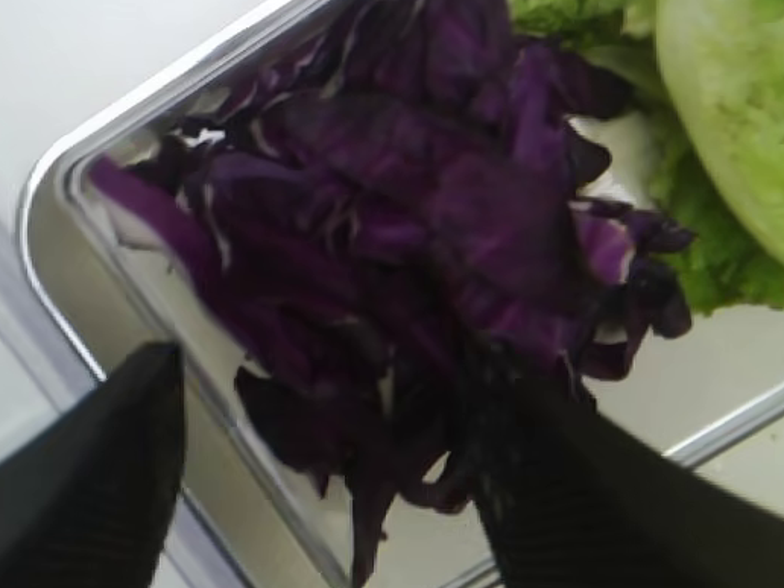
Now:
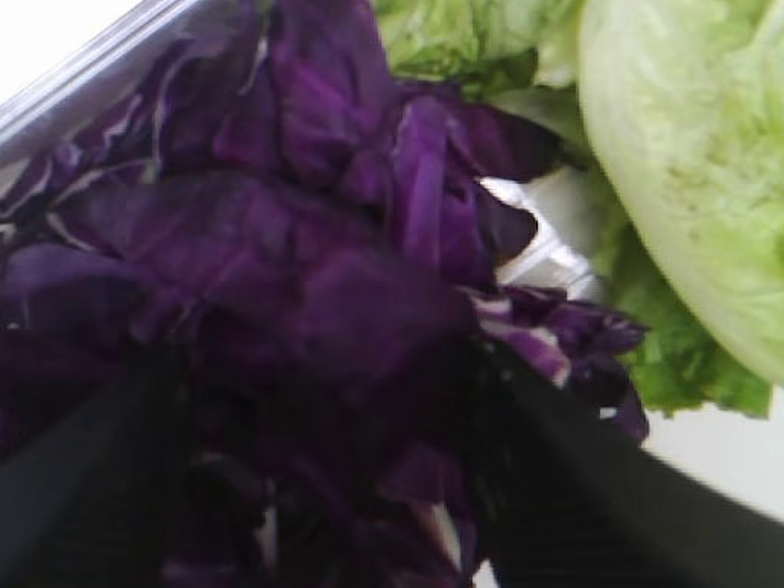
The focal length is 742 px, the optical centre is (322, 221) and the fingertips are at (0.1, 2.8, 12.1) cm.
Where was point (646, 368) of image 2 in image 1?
[691, 274]
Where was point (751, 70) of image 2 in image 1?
out of view
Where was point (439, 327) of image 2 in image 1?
[540, 211]
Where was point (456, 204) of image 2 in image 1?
[551, 132]
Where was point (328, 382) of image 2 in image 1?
[455, 249]
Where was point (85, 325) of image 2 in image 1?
[267, 210]
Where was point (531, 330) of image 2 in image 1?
[608, 219]
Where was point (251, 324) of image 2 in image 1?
[399, 204]
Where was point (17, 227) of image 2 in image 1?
[225, 133]
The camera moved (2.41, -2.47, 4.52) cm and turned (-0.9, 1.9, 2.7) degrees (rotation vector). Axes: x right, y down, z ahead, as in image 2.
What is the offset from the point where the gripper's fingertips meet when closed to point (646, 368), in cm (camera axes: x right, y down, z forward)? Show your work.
Same point in image 1: (691, 274)
Lens distortion: small
With the camera's turn undone = (691, 274) rotated by (0.9, -1.9, -2.7) degrees = (662, 245)
Parallax in y = 245 − 368 = -123 px
Pixels from centre = 245 − 221 = 24 px
Depth = (focal length × move down − pixels from centre × move ahead) ÷ parallax = (742 × (-2.47) − 24 × 4.52) ÷ (-123) = (-1832.74 − 108.48) ÷ (-123) = -1941.22 ÷ (-123) = 15.8 cm
Right of the camera = (x − centre x) × depth ÷ focal length = (646 − 322) × 15.8 ÷ 742 = 6.9 cm
Down from the camera = (y − centre y) × depth ÷ focal length = (368 − 221) × 15.8 ÷ 742 = 3.1 cm
Offset = (right, down, depth) − fingertips = (6.9, 3.1, 15.8) − (0.1, 2.8, 12.1) = (6.8, 0.3, 3.7) cm
If I closed now, would that point be between the fingertips? no
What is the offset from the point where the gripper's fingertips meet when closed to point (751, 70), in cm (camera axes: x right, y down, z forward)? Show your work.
Same point in image 1: out of view, so can't triangulate
Depth ≈ 14.1 cm
Right of the camera = (x − centre x) × depth ÷ focal length = (751 − 322) × 14.1 ÷ 742 = 8.2 cm
Down from the camera = (y − centre y) × depth ÷ focal length = (70 − 221) × 14.1 ÷ 742 = -2.9 cm
Offset = (right, down, depth) − fingertips = (8.2, -2.9, 14.1) − (0.1, 2.8, 12.1) = (8.1, -5.7, 2.0) cm
If I closed now, would that point be between the fingertips? no
